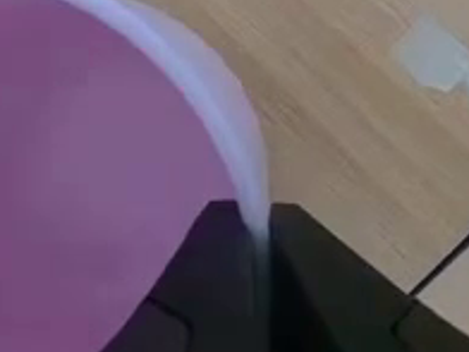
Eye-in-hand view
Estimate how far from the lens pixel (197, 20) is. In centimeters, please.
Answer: About 24.7 centimeters.
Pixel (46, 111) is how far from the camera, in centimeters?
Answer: About 16.1 centimeters.
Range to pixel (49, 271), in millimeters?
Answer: About 164 millimeters.
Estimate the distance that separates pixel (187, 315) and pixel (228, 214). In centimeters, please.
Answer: About 2.8 centimeters.
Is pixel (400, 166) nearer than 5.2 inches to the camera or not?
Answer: Nope.
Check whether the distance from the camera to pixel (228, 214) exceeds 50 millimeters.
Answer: Yep.
